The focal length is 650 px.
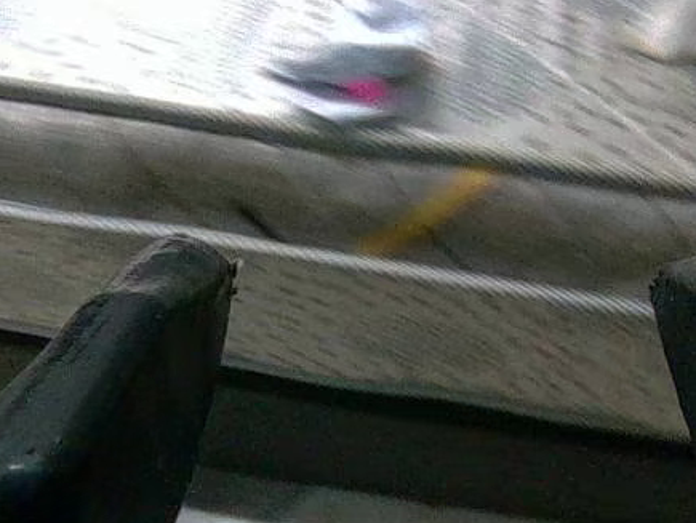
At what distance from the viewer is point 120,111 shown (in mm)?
369

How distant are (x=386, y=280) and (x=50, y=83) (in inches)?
8.79

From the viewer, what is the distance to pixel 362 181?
352 millimetres

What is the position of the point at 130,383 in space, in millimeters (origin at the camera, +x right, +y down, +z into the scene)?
(-21, 12, 65)

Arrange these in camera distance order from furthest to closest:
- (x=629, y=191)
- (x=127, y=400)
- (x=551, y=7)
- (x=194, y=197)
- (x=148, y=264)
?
(x=551, y=7) → (x=194, y=197) → (x=629, y=191) → (x=148, y=264) → (x=127, y=400)

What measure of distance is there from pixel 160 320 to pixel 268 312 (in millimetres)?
362

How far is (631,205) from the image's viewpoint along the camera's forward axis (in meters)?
0.330

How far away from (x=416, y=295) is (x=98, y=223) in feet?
0.632

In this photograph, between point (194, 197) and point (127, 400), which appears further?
point (194, 197)

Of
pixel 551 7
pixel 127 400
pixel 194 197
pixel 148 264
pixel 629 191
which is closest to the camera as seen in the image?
pixel 127 400

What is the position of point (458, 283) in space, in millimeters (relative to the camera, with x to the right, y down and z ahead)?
(63, 13, 370)

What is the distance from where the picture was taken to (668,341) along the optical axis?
97mm

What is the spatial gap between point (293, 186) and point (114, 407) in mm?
304

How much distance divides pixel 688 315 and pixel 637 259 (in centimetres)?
27.4

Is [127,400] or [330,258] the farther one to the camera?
[330,258]

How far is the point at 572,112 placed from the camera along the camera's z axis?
1.186 feet

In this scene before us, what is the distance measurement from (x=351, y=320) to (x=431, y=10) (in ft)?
0.698

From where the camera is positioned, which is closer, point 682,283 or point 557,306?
point 682,283

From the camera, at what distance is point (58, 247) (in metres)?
0.421

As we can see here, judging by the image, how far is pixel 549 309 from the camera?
14.53 inches

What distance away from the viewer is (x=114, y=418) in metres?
0.063

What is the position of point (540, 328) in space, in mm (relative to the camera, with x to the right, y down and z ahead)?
(115, 41, 385)

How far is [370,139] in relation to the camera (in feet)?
1.134
